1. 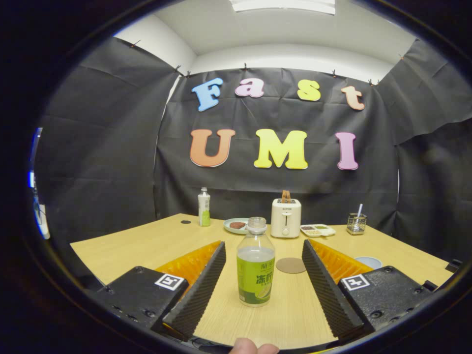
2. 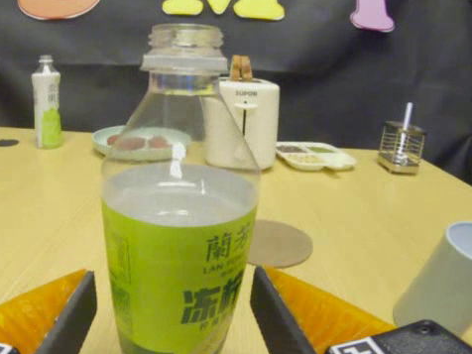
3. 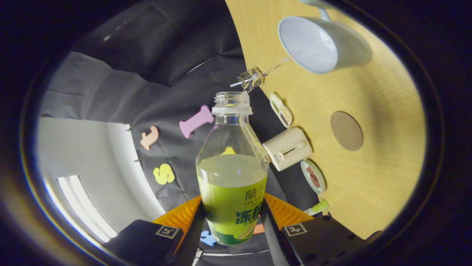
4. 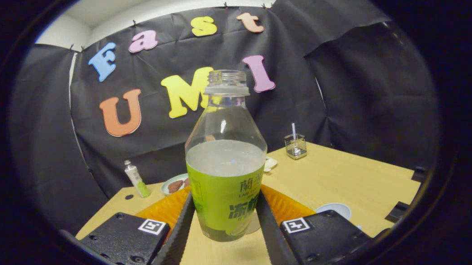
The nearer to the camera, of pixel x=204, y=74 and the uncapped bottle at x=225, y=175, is the uncapped bottle at x=225, y=175.
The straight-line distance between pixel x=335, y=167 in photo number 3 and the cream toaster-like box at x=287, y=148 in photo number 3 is 21.9 centimetres.
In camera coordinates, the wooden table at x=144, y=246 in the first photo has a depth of 41.1 centimetres.
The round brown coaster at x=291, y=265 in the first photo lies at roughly 33.9 centimetres from the camera.
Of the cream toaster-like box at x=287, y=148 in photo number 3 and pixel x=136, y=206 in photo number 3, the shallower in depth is the cream toaster-like box at x=287, y=148 in photo number 3.
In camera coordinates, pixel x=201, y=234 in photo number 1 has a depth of 60.6 centimetres.
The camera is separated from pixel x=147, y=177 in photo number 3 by 101.7 centimetres.
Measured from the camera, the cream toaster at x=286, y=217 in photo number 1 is 57.3 centimetres away.
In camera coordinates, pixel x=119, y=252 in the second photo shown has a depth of 10.9 centimetres.
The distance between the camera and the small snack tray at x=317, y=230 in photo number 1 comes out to 60.1 centimetres.
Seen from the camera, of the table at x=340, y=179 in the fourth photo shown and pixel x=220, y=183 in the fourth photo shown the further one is the table at x=340, y=179 in the fourth photo shown.
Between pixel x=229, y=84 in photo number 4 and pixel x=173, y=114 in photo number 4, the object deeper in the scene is pixel x=173, y=114 in photo number 4.
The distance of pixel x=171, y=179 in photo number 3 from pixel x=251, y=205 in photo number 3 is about 108.3 centimetres.
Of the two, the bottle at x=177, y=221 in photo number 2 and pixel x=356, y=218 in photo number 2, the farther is pixel x=356, y=218 in photo number 2.
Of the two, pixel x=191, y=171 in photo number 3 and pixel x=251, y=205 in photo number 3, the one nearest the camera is pixel x=251, y=205 in photo number 3.
